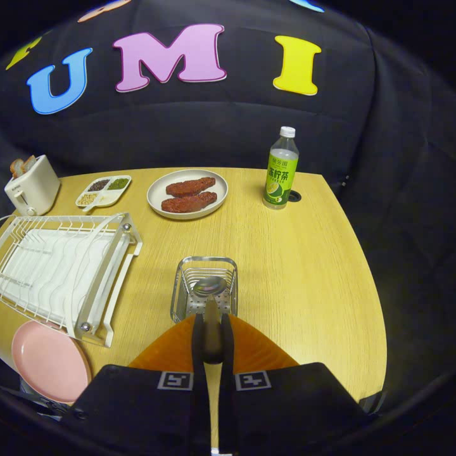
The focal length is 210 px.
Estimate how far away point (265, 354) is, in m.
0.086
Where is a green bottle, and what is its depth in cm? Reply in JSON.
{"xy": [280, 170], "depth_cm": 37.8}
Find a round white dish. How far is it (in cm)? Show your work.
Location: (161, 189)
Edges: (147, 196), (227, 192)
Size in pixels = sqrt((227 - 147)**2 + (196 - 192)**2) = 80 px
True size ~ 19.7 cm
Distance from the camera = focal length * true size / size in pixels = 210 * 19.7 / 80 = 51.7 cm
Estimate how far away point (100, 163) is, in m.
0.650
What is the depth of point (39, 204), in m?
0.449
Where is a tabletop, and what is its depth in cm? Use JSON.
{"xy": [311, 266], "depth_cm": 34.2}
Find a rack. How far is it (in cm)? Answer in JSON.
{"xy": [58, 269], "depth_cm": 33.2}
